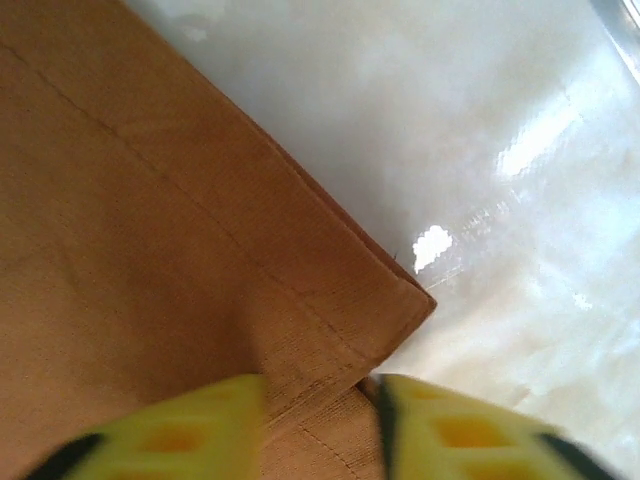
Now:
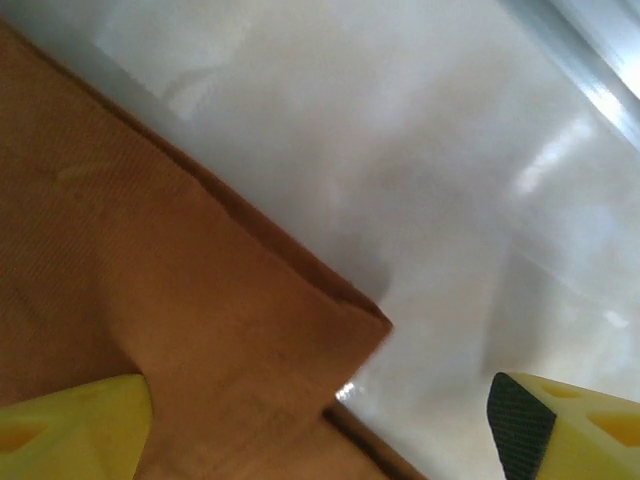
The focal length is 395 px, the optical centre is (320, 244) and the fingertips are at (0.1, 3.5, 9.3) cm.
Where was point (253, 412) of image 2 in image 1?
[292, 380]
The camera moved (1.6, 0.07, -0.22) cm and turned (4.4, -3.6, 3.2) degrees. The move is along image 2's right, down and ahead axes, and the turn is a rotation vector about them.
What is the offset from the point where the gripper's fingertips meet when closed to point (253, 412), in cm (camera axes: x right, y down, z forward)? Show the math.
Match in image 1: (292, 380)
Lens distortion: small
Corrected for the turn = (292, 380) rotated by (-4.4, 3.6, -3.2) degrees = (325, 415)
Parallax in x = 325 − 253 = 72 px
Pixels from centre = 325 − 320 = 5 px
Depth = (focal length × move right − pixels from centre × move ahead) ÷ parallax = (395 × 1.6 − 5 × (-0.22)) ÷ 72 = (632 − (-1.1)) ÷ 72 = 633.1 ÷ 72 = 8.8 cm
Right of the camera = (x − centre x) × depth ÷ focal length = (253 − 320) × 8.8 ÷ 395 = -1.5 cm
Down from the camera = (y − centre y) × depth ÷ focal length = (412 − 244) × 8.8 ÷ 395 = 3.7 cm
From the fingertips = (right, down, depth) − fingertips = (-1.5, 3.7, 8.8) − (0.1, 3.5, 9.3) = (-1.6, 0.2, -0.5) cm
Between the fingers? yes
